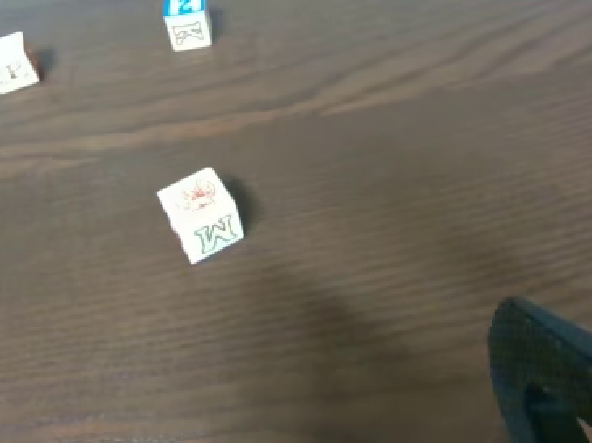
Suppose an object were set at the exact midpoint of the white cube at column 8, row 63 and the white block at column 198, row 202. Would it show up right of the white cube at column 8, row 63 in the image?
yes
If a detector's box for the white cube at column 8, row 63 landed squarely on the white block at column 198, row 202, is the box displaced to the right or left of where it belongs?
right
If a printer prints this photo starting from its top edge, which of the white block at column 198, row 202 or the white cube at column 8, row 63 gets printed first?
the white cube
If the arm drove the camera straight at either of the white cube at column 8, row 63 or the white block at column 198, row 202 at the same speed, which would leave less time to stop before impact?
the white block
